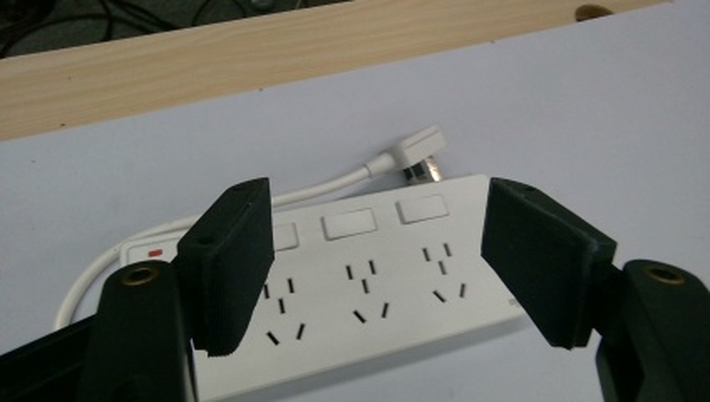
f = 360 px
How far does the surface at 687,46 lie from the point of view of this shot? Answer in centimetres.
The camera is 32.5 cm from the surface at 687,46.
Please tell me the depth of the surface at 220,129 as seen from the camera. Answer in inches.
It's about 9.8 in away.
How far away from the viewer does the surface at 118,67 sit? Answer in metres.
About 0.286 m from the camera.
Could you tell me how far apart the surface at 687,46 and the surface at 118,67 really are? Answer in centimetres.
I'd say 49.0 cm.
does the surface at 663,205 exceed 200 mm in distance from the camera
yes
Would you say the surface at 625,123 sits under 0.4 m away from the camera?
yes
